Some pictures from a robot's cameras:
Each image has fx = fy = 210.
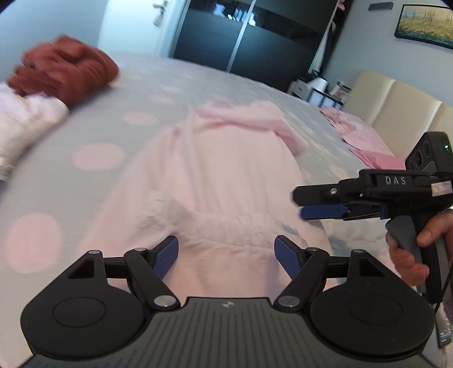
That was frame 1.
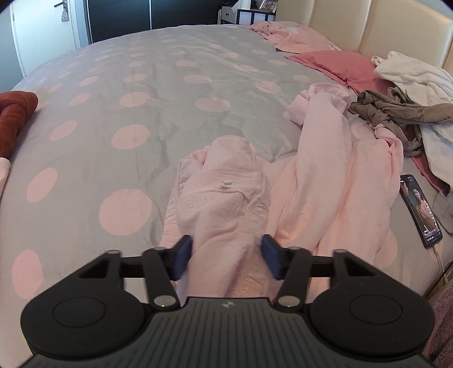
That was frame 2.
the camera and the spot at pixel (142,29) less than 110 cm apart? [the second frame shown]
no
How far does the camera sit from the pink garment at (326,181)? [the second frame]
approximately 23 cm
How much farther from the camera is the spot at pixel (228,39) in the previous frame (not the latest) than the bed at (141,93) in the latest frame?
150 cm
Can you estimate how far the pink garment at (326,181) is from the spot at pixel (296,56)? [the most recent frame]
approximately 74 cm
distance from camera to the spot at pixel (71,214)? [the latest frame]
approximately 23 cm
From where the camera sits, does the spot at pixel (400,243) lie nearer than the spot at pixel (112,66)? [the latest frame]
yes
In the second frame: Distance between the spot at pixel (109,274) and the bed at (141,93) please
approximately 47 cm
